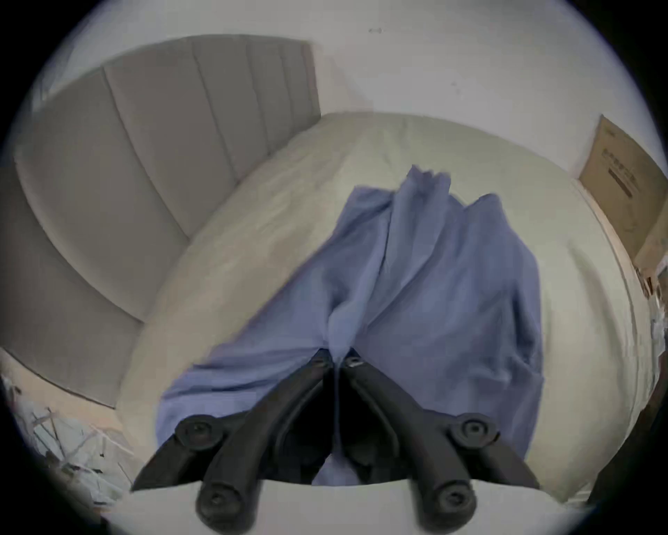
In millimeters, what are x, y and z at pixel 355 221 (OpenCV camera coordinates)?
(25, -57, 231)

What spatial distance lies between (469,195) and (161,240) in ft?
1.586

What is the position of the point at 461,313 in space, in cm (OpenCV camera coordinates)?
(12.0, 4.2, 16.0)

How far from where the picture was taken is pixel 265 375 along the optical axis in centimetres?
14.5

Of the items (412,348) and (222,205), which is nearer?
(412,348)

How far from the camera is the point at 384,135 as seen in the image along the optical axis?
1.509ft

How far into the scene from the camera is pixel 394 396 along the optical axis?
0.207 feet

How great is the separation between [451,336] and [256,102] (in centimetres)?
53.7

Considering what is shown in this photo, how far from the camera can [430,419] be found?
1.90 inches

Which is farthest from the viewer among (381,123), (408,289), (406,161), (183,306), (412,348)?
(381,123)

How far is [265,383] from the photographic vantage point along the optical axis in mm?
144

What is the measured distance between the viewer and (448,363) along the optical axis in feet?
0.457

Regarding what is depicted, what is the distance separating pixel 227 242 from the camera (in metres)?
0.256

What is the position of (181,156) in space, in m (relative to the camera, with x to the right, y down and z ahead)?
(-0.227, -0.166, 0.204)

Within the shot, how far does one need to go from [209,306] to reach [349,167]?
0.326 meters

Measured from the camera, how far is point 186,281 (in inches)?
8.84

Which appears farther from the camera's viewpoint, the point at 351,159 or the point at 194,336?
the point at 351,159

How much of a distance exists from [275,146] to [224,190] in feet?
0.709

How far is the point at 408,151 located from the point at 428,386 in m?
0.453

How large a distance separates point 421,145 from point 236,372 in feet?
1.881

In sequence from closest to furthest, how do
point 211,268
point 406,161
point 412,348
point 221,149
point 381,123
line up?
point 412,348 → point 211,268 → point 221,149 → point 406,161 → point 381,123

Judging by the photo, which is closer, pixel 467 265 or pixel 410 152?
pixel 467 265

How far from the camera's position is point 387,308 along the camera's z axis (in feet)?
0.566
